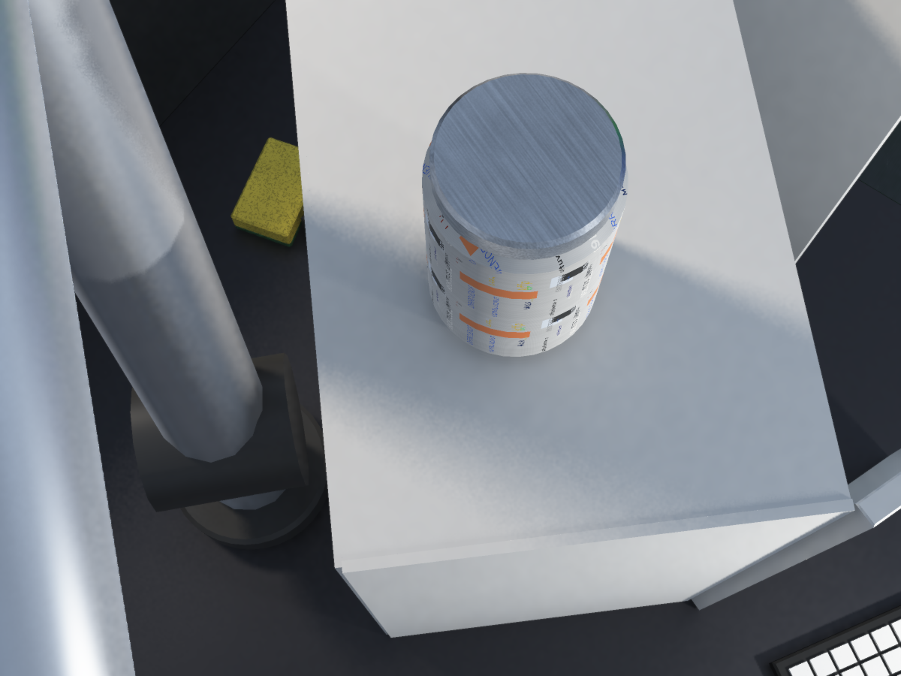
the surface at column 381, row 579 z-depth: 58.7 cm
depth at the jar located at column 521, row 211: 45.8 cm
nearer the camera, the sponge located at column 272, row 195 or the surface at column 430, row 60: the surface at column 430, row 60
estimated depth of the surface at column 179, row 170: 109.3 cm
distance the jar located at column 521, row 211 to the surface at column 688, row 589: 49.7 cm
depth at the surface at column 626, row 360: 58.2 cm
depth reading for the surface at column 751, row 296: 59.3 cm
camera proximity the surface at column 688, row 589 vs the surface at column 630, row 572: the surface at column 630, row 572
